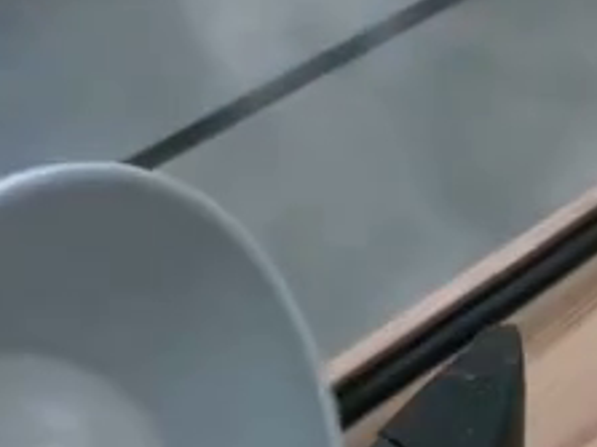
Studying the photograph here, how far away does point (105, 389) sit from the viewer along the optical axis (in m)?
0.18

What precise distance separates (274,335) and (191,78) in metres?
2.13

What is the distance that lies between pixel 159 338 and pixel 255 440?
3.5 centimetres

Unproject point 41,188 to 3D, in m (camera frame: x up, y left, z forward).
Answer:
(0.006, 0.040, 0.154)

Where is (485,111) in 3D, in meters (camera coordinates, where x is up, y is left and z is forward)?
(0.255, -0.424, 1.928)

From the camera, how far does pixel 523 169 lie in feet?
5.84

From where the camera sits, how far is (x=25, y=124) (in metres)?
2.34

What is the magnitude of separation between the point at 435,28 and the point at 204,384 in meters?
2.07

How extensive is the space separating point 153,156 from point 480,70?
2.571 ft

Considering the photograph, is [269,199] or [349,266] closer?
[349,266]

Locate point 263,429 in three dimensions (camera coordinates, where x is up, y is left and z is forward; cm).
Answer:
(-5.0, 0.7, 21.6)

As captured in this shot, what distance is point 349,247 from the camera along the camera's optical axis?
177.9 centimetres

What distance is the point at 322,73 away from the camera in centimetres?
216.9

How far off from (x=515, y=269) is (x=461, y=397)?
0.47 meters

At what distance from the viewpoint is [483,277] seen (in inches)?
21.11

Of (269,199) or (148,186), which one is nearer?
(148,186)

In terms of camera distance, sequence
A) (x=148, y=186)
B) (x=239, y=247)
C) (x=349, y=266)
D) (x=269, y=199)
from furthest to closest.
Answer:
1. (x=269, y=199)
2. (x=349, y=266)
3. (x=239, y=247)
4. (x=148, y=186)

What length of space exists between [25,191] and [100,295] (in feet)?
0.14

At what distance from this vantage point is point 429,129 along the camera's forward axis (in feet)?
6.36

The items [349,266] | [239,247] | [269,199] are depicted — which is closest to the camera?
[239,247]

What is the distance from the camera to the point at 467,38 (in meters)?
2.11

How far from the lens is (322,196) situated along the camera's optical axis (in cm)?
189.2
